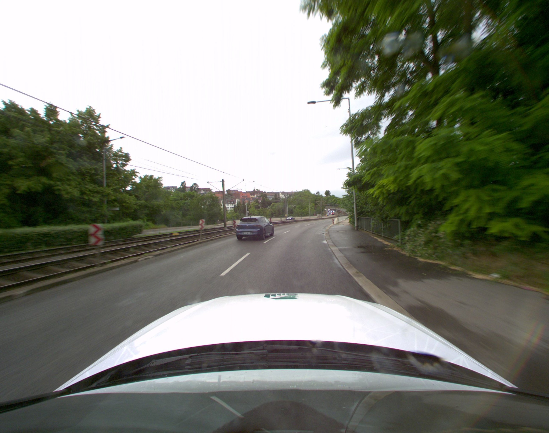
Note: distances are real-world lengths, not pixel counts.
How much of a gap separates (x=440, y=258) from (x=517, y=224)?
211 cm

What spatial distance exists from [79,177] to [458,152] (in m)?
31.8

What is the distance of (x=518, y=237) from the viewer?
4.25 meters

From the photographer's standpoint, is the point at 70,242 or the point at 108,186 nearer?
the point at 70,242

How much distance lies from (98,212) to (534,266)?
107 ft

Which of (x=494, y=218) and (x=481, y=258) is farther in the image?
(x=481, y=258)

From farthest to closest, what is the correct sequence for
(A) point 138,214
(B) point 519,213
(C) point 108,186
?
1. (A) point 138,214
2. (C) point 108,186
3. (B) point 519,213

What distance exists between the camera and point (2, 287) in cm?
492

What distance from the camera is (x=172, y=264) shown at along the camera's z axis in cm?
647

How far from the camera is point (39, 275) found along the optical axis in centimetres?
621

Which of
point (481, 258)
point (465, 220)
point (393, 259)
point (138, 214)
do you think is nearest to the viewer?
point (481, 258)

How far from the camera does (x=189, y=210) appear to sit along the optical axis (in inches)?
1968

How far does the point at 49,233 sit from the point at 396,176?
56.6ft

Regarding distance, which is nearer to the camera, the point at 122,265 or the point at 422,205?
the point at 122,265

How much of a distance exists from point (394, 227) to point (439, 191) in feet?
14.5

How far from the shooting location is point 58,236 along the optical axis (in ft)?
39.6

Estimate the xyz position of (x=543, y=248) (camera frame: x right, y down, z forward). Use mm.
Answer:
(5016, 617, 3888)

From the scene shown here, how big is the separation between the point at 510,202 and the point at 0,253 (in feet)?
61.1

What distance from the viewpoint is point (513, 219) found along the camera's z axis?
394cm

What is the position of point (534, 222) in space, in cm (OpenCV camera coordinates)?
(516, 14, 413)

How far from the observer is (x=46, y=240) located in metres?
11.5

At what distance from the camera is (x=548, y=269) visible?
11.8 ft

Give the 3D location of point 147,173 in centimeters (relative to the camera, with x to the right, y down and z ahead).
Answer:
(-2460, -770, 3863)
